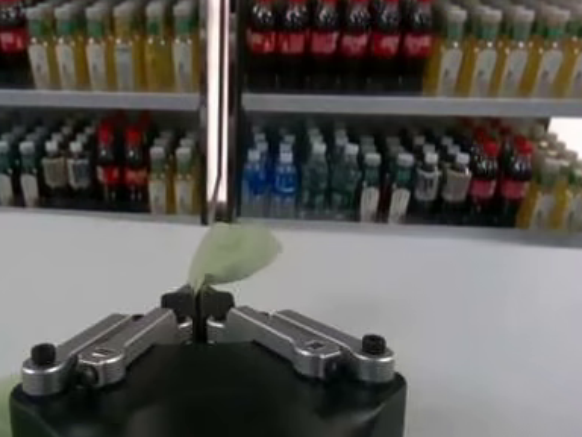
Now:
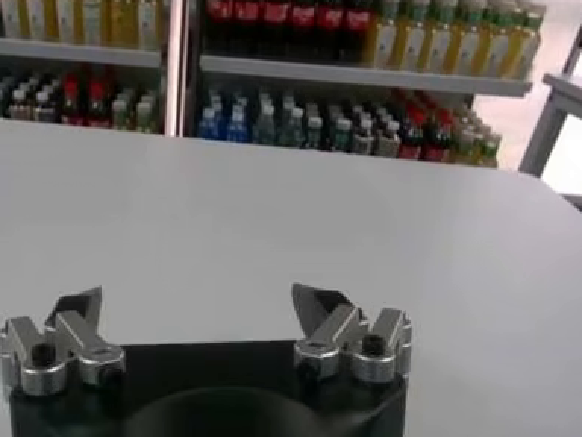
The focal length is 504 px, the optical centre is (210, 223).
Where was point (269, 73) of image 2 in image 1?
[318, 109]
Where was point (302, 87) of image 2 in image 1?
[355, 119]
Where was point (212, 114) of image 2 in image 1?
[258, 155]
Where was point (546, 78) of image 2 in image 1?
out of view
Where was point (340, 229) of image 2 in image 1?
[469, 381]
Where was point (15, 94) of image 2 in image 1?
[48, 146]
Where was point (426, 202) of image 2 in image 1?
[577, 319]
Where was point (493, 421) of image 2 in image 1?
out of view
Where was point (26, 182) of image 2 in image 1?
[38, 317]
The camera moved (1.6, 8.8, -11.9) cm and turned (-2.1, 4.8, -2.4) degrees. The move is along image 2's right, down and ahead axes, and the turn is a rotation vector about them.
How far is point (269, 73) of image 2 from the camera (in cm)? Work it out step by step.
Same point in image 1: (318, 109)
Lens distortion: small
Without the rotation = (318, 109) rotated by (2.1, -4.8, 2.4) degrees = (280, 95)
Disparity in y = 95 - 73 = 22 px
Pixels from centre = 95 - 223 = -128 px
Depth = (focal length * move down - pixels from centre * move ahead) / disparity = (504 * 8.8 - (-128) * (-11.9)) / 22 = (4435.2 - 1523.2) / 22 = 2912 / 22 = 132.4 cm
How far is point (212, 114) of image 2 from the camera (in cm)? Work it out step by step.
Same point in image 1: (258, 155)
Lens distortion: small
Without the rotation = (258, 155) rotated by (2.1, -4.8, 2.4) degrees = (219, 138)
Disparity in y = 138 - 114 = 24 px
Pixels from centre = 138 - 223 = -85 px
Depth = (focal length * move down - pixels from centre * move ahead) / disparity = (504 * 8.8 - (-85) * (-11.9)) / 24 = (4435.2 - 1011.5) / 24 = 3423.7 / 24 = 142.7 cm
